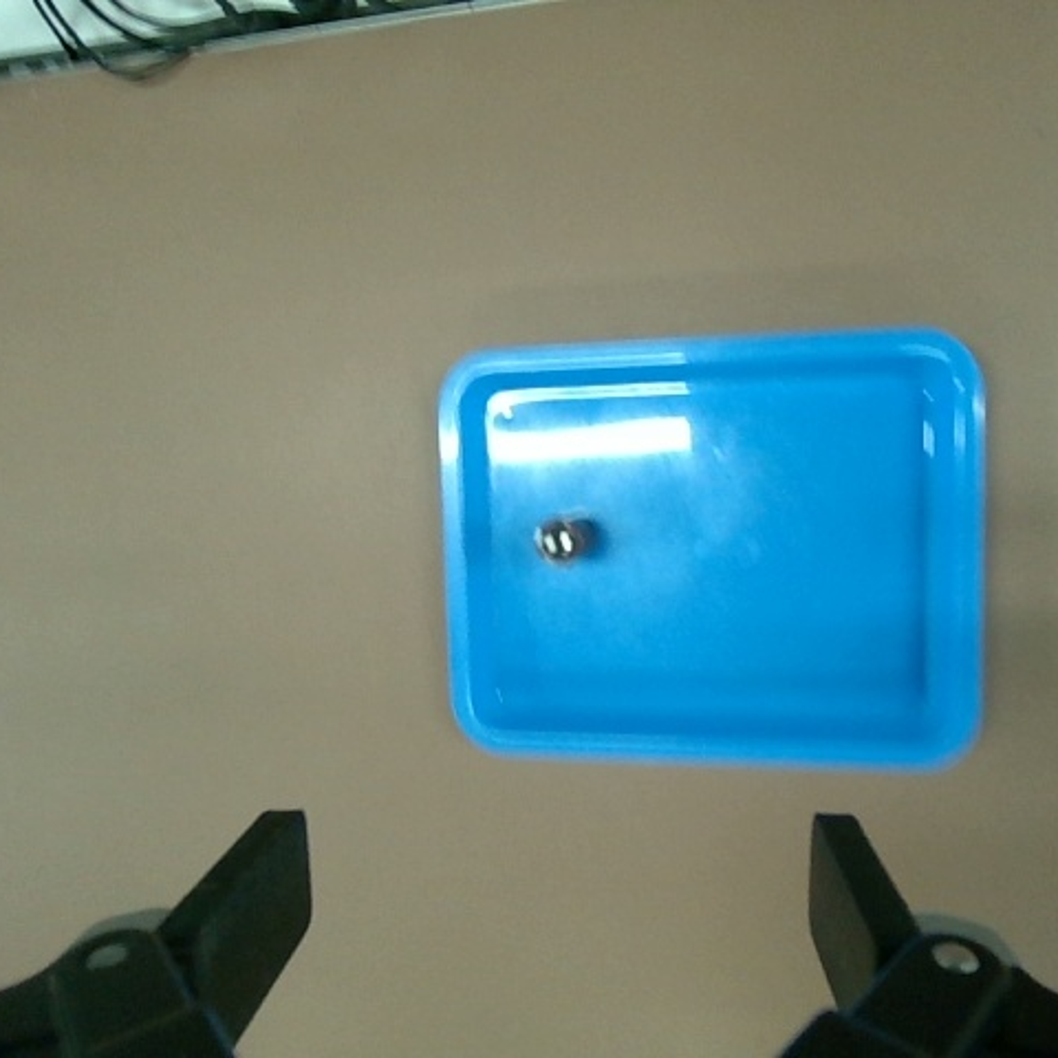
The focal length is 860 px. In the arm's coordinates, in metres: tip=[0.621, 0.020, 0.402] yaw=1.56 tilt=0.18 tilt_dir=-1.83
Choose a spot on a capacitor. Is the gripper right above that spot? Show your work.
Capacitor: at (567, 541)
Going straight down, the gripper lands at: (707, 605)
Error right in the picture ≈ -0.082 m
Error up in the picture ≈ 0.045 m
Picture right, in the arm's axes = (cos(yaw), sin(yaw)) = (cos(1.56), sin(1.56)) = (0.011, 1.000)
Picture up, in the arm's axes = (-sin(yaw), cos(yaw)) = (-1.000, 0.011)
Move = error right · picture right + error up · picture up = -0.082 · (0.011, 1.000) + 0.045 · (-1.000, 0.011) = (-0.046, -0.082) m
Target = tip + move = (0.621, 0.020) + (-0.046, -0.082) = (0.575, -0.062) m
Length of the move = √((-0.046)² + (-0.082)²) = 0.094 m
Lined up (within 0.02 m)? 0.094 ≥ 0.02, so no
